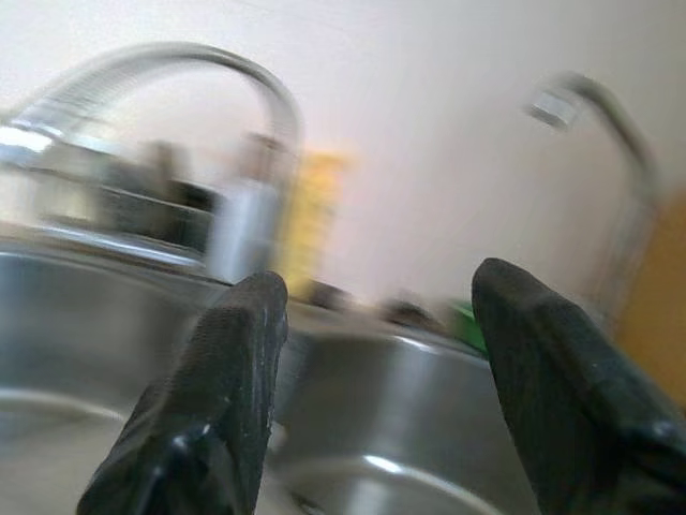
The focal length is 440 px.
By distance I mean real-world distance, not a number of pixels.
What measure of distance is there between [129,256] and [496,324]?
516 mm

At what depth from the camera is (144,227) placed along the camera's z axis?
52.4cm

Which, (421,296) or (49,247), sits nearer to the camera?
(49,247)

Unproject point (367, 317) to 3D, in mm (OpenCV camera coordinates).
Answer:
(31, 82, 556)

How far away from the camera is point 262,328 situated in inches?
2.88

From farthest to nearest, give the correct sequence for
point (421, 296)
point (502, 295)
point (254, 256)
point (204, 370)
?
point (421, 296)
point (254, 256)
point (502, 295)
point (204, 370)

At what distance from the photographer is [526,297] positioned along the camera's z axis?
0.08 meters

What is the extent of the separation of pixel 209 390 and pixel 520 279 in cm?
6.2

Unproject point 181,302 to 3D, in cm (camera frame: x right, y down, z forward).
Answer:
(-17.2, 5.2, 46.1)

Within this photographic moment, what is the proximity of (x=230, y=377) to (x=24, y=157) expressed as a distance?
36.2 centimetres

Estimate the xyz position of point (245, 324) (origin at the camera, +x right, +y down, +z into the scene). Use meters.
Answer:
(-0.015, 0.011, 0.069)

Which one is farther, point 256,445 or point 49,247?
point 49,247

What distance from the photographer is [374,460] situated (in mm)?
498

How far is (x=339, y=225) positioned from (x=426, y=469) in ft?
1.05

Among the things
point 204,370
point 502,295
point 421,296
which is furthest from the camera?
point 421,296

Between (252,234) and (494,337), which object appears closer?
(494,337)

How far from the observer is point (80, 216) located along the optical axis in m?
0.53

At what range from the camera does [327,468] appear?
474mm

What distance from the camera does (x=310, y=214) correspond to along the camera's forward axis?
547 millimetres

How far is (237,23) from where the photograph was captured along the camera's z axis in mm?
547

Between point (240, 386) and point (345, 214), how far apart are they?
53.7cm

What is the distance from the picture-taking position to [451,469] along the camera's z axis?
500 millimetres

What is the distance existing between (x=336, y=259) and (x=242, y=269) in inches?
5.28
